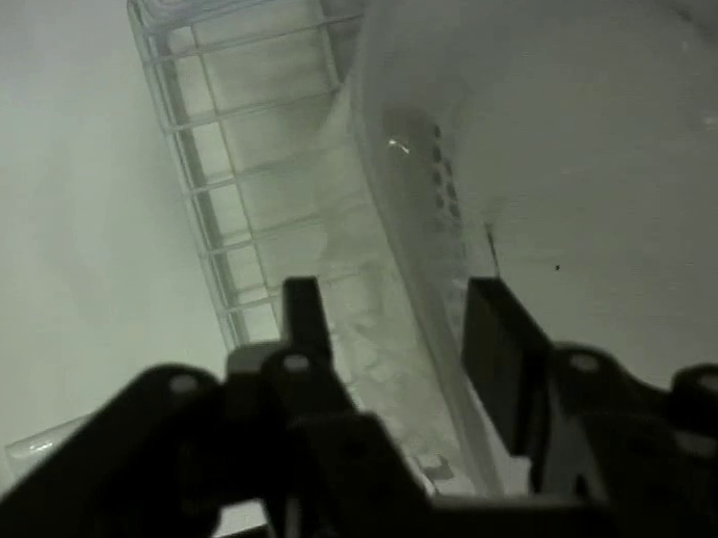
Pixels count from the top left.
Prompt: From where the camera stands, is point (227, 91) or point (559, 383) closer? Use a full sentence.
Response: In the depth comparison of point (227, 91) and point (559, 383), the closer one is point (559, 383).

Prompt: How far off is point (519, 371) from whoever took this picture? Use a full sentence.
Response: The estimated depth of point (519, 371) from the camera is 143 mm.

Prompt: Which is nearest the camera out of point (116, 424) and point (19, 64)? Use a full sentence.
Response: Of the two, point (116, 424) and point (19, 64), the one nearest the camera is point (116, 424).

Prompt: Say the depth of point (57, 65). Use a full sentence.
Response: Point (57, 65) lies at roughly 365 mm from the camera.

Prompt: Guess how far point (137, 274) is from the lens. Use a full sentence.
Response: The range from the camera to point (137, 274) is 397 mm.

